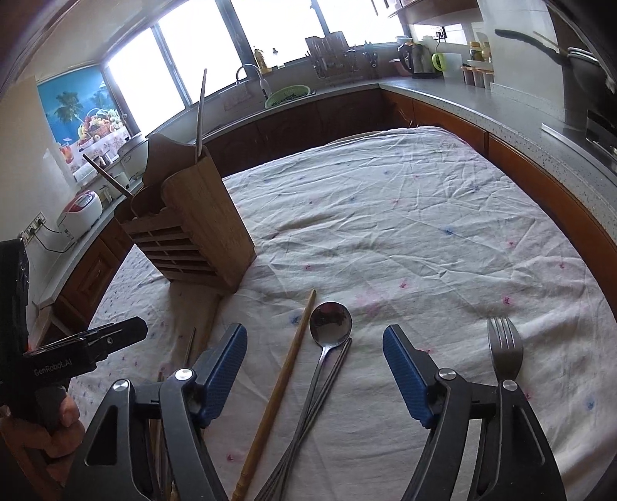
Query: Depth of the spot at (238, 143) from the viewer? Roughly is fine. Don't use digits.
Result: One hundred twenty-one centimetres.
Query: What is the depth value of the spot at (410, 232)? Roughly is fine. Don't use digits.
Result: Twenty-three centimetres.
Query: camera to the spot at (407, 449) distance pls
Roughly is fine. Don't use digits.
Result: Eleven centimetres.
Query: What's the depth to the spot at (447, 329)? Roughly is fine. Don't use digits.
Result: Fifteen centimetres.
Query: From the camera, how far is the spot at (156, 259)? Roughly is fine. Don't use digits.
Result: Twenty-six centimetres.
